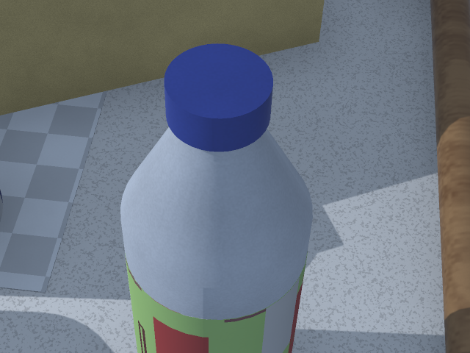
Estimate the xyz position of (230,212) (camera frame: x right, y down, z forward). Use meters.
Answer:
(-0.001, 0.010, 0.242)

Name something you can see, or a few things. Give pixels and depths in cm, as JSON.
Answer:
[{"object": "bottle", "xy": [216, 215], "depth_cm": 24.2}]

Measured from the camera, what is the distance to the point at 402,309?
0.40 m

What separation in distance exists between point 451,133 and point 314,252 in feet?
0.33

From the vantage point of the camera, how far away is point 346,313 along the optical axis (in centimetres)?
39.5

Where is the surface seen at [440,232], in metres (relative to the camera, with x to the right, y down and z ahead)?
(0.101, 0.027, 0.411)

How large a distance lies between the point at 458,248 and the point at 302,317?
8.0cm

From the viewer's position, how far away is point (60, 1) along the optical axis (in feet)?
1.41

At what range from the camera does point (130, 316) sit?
0.39m

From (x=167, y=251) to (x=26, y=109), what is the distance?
0.25 m

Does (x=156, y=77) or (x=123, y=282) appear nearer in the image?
(x=123, y=282)

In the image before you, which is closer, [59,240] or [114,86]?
[59,240]

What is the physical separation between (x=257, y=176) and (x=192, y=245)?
28 millimetres

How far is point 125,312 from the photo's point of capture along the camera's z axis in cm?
39.2

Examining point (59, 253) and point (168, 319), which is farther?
point (59, 253)

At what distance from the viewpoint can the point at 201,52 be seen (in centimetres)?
23.6

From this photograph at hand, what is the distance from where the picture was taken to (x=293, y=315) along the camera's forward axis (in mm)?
295

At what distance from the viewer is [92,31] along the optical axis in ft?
1.49
